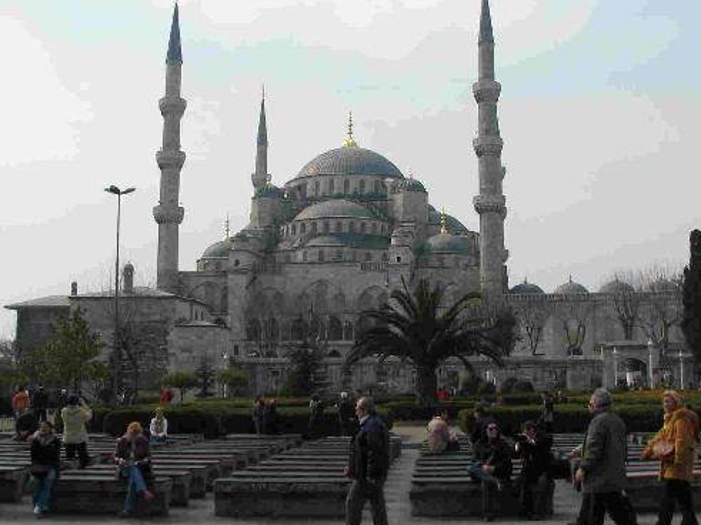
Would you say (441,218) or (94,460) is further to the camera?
(441,218)

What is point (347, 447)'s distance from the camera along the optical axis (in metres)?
14.9

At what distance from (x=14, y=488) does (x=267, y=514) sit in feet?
9.91

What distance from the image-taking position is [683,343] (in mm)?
54318

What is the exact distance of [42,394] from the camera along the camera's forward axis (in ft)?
59.2

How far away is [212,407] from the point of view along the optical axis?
74.3ft

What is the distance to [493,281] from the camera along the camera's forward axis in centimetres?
5712

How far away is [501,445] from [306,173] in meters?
70.3

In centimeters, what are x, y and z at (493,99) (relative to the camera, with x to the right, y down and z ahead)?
(809, -926, 5551)

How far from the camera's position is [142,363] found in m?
43.2

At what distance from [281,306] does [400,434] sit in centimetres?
4334

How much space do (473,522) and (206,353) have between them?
118 feet

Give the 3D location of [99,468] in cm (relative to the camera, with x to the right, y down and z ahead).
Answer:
(-290, 238, 1138)

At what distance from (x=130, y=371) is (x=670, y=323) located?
30.9 m

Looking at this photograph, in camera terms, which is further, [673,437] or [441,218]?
[441,218]

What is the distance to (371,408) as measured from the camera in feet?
25.0

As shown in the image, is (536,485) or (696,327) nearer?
(536,485)

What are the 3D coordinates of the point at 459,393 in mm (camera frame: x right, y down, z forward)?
(4394, 5287, 39983)

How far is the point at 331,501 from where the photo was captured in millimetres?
9388

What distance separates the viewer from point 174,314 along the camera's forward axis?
148ft

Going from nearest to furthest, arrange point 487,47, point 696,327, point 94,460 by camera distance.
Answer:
point 94,460
point 696,327
point 487,47

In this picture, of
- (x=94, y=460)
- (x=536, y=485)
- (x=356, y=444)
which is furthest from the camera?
(x=94, y=460)

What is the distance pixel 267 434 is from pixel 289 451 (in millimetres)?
5281
